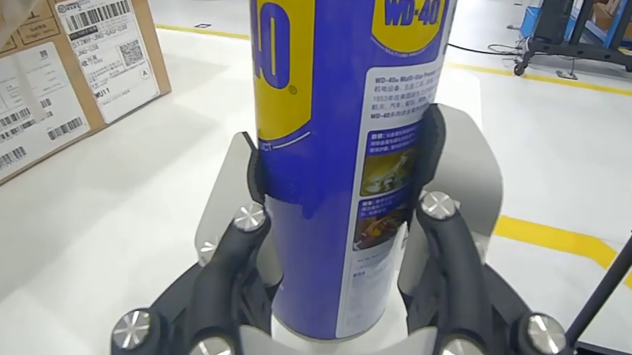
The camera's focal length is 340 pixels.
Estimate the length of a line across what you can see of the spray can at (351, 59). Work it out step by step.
True span ≈ 5.5 cm
Edge pixels: (252, 59), (443, 59)
Span in the image = 443 - 252 = 191 px
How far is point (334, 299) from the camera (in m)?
0.124
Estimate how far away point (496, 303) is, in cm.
7.3
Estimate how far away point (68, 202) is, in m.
0.275
